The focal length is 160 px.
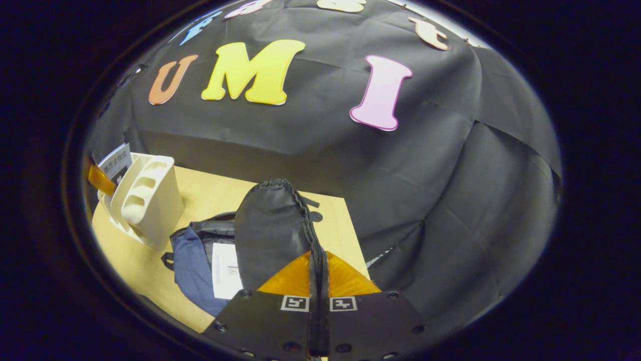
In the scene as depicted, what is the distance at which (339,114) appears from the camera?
0.472 m

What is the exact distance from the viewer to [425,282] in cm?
57.0

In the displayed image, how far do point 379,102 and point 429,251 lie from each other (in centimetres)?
75.2

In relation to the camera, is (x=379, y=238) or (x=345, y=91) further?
(x=379, y=238)

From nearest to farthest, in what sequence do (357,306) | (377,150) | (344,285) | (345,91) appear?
(357,306) < (344,285) < (345,91) < (377,150)

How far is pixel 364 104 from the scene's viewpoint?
0.438 m

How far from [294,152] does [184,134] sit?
526 mm

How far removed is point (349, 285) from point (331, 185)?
61.6 centimetres

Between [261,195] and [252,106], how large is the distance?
0.483m

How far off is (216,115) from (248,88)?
17.1 cm

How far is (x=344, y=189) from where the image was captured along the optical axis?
0.698 metres

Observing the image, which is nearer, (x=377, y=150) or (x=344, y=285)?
(x=344, y=285)

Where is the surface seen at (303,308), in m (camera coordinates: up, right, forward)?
(-0.061, -0.007, 0.061)

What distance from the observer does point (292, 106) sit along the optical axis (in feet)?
1.533

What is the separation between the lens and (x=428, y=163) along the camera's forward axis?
1.814ft

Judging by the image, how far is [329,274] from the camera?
10.3 cm

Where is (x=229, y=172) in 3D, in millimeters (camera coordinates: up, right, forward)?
(117, -385, 646)

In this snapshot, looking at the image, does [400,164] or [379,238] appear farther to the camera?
[379,238]

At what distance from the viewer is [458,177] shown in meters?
0.522

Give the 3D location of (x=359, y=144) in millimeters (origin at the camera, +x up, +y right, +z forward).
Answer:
(206, 149, 544)

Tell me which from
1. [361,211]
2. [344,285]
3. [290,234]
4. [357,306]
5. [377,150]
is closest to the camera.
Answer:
[357,306]

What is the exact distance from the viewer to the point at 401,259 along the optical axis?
2.552 feet

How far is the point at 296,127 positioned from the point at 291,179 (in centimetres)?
24.3
